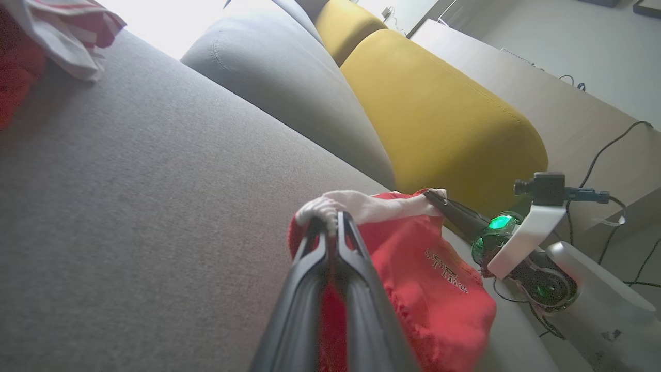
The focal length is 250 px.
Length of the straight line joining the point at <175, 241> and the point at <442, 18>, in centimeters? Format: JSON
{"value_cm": 182.3}
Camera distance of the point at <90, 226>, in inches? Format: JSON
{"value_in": 4.3}
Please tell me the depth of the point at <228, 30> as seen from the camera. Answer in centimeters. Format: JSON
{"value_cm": 52.2}
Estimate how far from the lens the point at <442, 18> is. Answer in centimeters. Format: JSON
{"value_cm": 146.9}
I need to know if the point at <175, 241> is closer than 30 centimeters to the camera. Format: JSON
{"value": true}
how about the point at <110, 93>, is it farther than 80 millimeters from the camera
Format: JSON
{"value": true}
